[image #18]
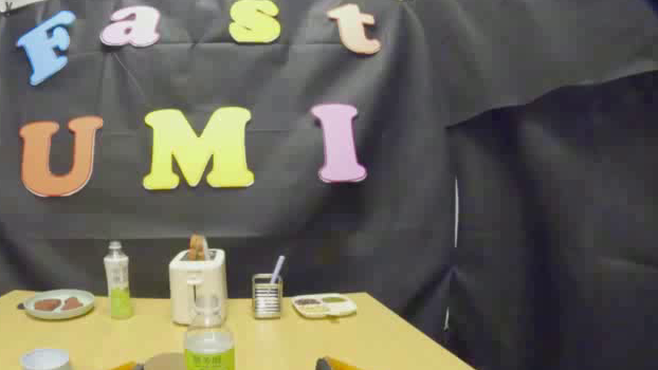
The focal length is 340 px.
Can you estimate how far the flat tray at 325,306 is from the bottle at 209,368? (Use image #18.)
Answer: 0.530 m
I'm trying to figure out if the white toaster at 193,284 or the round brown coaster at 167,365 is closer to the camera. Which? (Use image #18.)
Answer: The round brown coaster
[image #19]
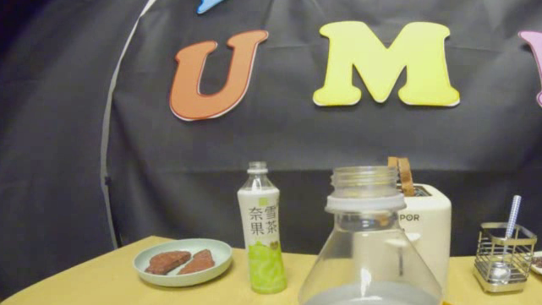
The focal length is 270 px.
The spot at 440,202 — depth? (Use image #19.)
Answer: 0.255 m
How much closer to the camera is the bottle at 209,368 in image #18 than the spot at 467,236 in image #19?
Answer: 0.138 m
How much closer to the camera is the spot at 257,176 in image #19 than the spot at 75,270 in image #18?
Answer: 0.414 m
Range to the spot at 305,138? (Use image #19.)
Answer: 0.620 m
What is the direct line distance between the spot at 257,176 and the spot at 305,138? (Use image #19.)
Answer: 0.259 m
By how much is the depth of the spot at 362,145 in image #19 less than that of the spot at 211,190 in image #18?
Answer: 0.424 m
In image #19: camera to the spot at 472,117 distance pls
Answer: 0.478 m
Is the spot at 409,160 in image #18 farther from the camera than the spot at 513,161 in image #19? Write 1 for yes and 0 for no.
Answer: 1
